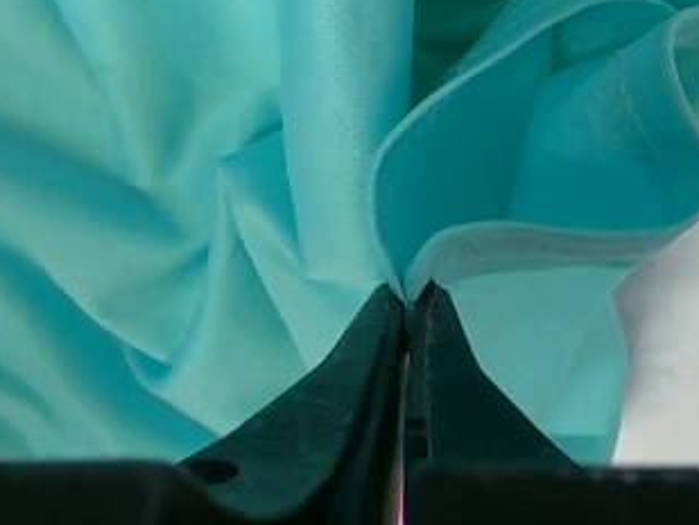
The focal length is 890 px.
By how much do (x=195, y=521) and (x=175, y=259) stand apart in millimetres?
202

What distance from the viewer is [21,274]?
9.81 inches

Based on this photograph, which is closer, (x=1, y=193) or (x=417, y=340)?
(x=417, y=340)

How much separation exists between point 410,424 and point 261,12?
0.13 m

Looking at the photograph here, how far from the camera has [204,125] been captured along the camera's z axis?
218 mm

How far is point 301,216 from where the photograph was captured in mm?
182

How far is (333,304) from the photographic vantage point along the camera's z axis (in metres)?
0.21

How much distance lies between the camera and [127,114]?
21.3 centimetres

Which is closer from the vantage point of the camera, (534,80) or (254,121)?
(534,80)

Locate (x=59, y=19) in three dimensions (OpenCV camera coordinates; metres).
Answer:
(-0.067, -0.056, 0.209)

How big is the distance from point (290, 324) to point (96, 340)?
0.212 ft

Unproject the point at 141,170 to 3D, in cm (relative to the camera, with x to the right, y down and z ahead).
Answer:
(-5.1, -2.3, 22.6)

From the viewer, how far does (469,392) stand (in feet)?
0.32

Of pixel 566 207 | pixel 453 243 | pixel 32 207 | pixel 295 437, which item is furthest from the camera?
pixel 32 207

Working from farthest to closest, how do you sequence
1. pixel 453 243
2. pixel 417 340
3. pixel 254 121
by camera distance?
1. pixel 254 121
2. pixel 453 243
3. pixel 417 340

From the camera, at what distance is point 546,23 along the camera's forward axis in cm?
16.4

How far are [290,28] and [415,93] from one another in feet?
0.13

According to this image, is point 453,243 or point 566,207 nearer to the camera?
point 453,243

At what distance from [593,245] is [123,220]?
12.4 cm

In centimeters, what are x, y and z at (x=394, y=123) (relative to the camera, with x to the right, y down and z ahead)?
(0.9, -2.6, 16.5)

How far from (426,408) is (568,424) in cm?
15.1

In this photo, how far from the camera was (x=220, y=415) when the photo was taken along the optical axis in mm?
251

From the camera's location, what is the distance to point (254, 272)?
226 mm
